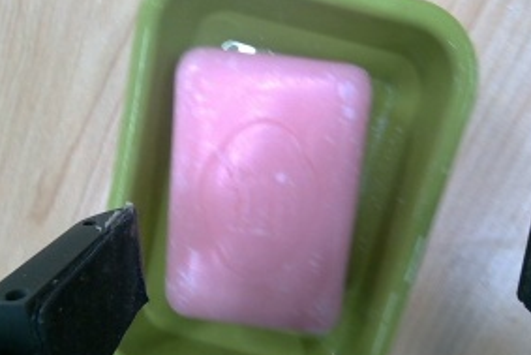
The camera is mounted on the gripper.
Q: Is the breadth of the pink soap bar smaller than 12 cm? (yes/no)
A: Yes
Q: Say the depth of the pink soap bar.
A: 10.8 cm
Q: What would the pink soap bar measure tip to tip?
A: 7.5 cm
